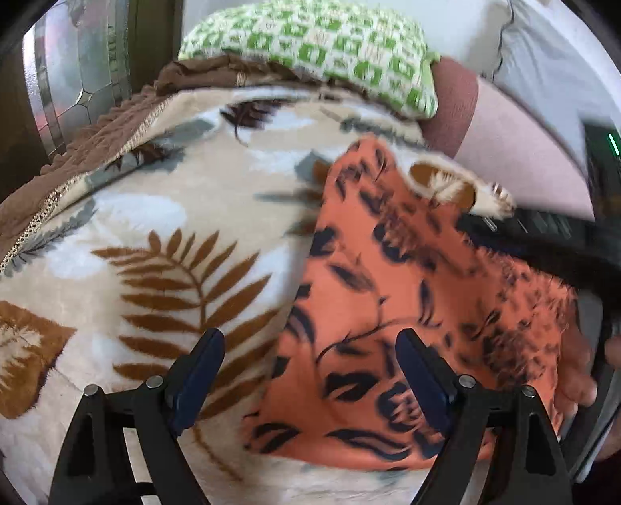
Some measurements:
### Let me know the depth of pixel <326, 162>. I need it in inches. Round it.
11 inches.

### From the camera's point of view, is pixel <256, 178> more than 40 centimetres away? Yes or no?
No.

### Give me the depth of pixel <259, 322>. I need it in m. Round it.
0.15 metres.

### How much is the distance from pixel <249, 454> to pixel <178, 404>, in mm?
72 millimetres.

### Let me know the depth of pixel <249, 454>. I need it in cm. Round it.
10 centimetres.

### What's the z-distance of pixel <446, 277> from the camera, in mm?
178 millimetres.

